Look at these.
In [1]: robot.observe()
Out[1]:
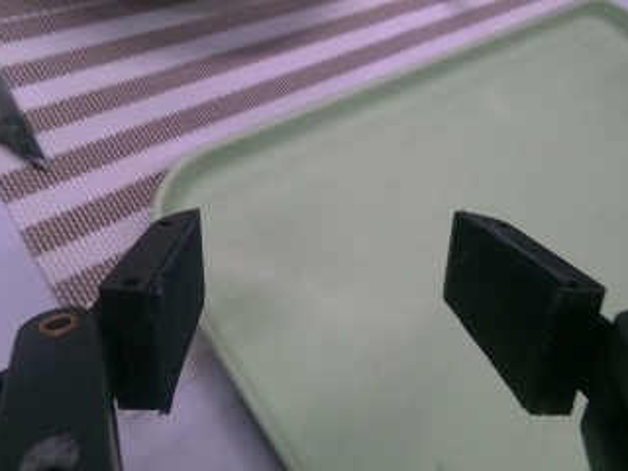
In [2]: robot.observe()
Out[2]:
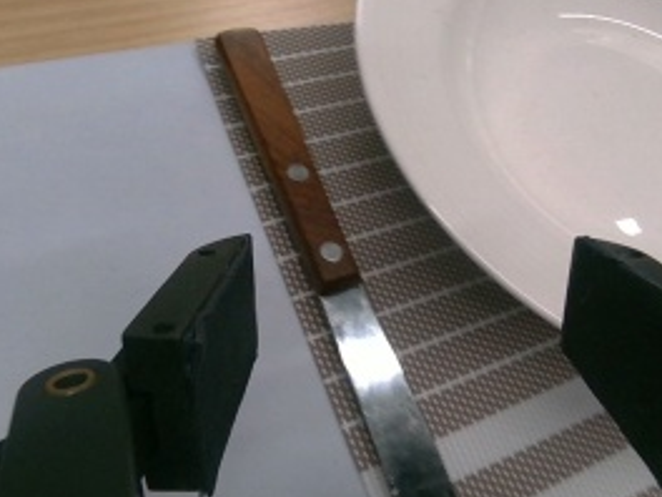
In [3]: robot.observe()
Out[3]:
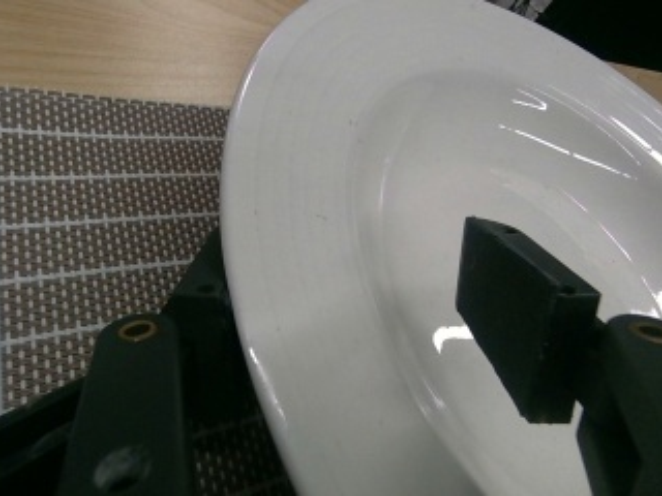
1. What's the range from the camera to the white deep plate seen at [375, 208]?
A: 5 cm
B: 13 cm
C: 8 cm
B
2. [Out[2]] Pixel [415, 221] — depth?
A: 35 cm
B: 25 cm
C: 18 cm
C
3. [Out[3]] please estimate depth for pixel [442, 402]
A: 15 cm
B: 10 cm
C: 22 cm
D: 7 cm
B
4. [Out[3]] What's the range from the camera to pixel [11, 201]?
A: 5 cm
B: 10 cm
B
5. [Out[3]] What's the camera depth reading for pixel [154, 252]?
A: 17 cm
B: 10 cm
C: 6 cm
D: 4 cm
B
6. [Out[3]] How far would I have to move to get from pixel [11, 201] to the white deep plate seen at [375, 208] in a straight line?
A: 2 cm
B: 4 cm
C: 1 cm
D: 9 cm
D
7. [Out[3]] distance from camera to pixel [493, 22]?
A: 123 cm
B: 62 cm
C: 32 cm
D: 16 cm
D
